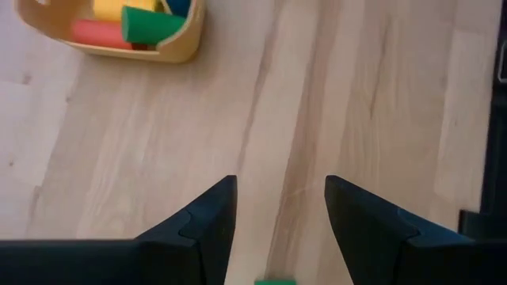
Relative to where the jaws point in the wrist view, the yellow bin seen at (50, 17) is 3 in up.
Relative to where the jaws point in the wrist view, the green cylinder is 3 in up.
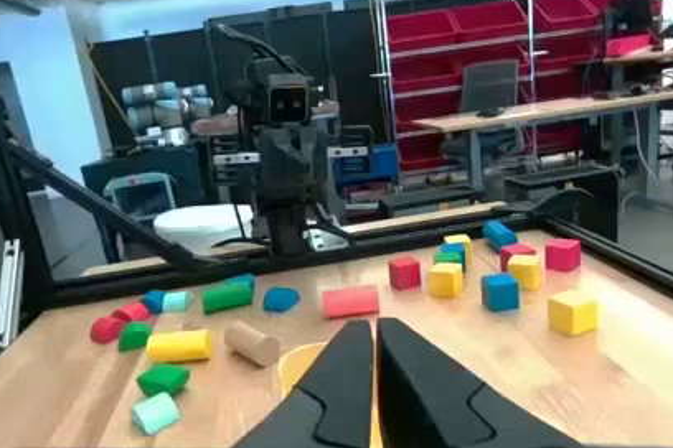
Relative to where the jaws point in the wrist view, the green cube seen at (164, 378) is 9 in down.
